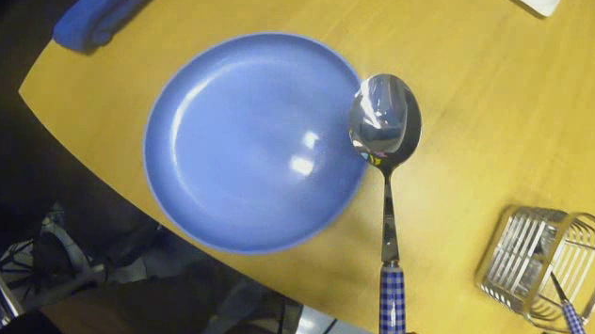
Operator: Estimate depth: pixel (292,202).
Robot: The camera is separated from pixel (292,202) by 10.4 inches.
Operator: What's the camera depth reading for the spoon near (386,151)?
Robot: The distance from the camera to the spoon near (386,151) is 6.4 inches.
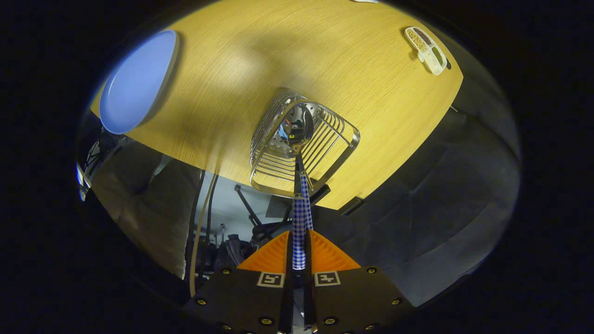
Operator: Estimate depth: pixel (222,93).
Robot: The camera is separated from pixel (222,93) by 5.9 inches.
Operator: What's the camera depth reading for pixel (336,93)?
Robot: The distance from the camera to pixel (336,93) is 7.5 inches.
